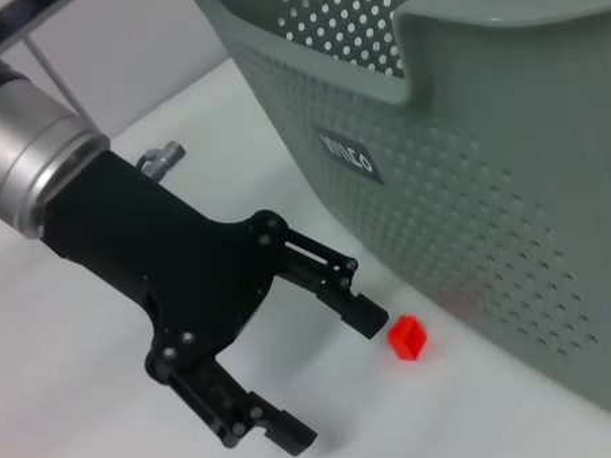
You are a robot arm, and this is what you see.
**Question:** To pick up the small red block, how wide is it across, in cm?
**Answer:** The span of the small red block from edge to edge is 1.9 centimetres.

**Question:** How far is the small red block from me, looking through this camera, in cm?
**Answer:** Measured from the camera, the small red block is 38.6 centimetres away.

